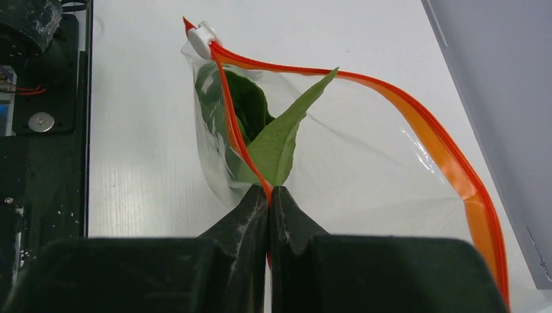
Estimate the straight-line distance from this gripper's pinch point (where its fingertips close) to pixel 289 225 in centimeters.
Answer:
6.1

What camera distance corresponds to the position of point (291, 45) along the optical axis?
0.53m

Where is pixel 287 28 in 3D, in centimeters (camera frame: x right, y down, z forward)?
(2.6, -24.5, 54.2)

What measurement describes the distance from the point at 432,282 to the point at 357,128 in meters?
0.50

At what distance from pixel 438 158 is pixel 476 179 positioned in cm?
8.0

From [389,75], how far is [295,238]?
0.57 meters

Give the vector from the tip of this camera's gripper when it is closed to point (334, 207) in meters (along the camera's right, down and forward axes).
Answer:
(0.100, 0.064, 0.298)

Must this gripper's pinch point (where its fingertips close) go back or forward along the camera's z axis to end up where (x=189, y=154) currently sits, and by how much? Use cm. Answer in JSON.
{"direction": "forward", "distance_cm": 27.1}

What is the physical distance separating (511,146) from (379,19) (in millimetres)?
372

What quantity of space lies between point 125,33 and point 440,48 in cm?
64.8

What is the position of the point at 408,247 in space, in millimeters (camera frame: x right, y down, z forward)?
(16, 11, 33)

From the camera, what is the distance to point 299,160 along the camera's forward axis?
46.0cm

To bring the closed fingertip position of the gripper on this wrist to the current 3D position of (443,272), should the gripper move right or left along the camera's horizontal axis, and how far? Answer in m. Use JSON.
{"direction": "right", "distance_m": 0.021}

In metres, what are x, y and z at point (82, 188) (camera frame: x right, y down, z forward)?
(-0.255, 0.045, 0.372)

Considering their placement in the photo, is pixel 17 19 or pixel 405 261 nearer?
pixel 405 261

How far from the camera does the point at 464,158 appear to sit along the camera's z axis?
53.3cm

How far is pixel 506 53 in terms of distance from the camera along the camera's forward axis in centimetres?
54.9

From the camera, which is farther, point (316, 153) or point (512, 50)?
point (512, 50)

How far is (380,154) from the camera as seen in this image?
0.50 meters

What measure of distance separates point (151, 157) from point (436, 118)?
0.53m

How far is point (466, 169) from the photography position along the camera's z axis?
1.733ft

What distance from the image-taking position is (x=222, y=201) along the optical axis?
40.6cm

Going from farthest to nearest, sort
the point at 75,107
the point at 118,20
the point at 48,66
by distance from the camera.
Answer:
the point at 118,20 → the point at 75,107 → the point at 48,66

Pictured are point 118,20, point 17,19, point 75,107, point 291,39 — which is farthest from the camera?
point 291,39

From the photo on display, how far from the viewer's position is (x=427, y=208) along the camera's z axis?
18.89 inches

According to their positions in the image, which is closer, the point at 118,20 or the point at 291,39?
the point at 118,20

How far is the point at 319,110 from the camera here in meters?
0.50
